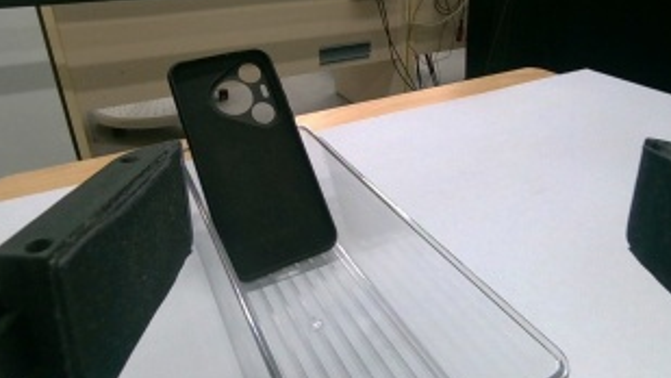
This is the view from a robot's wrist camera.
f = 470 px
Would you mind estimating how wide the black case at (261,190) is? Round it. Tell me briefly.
Width-wise, the black case at (261,190) comes in at 8 centimetres.
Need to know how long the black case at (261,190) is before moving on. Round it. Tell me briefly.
The longest side of the black case at (261,190) is approximately 17 centimetres.
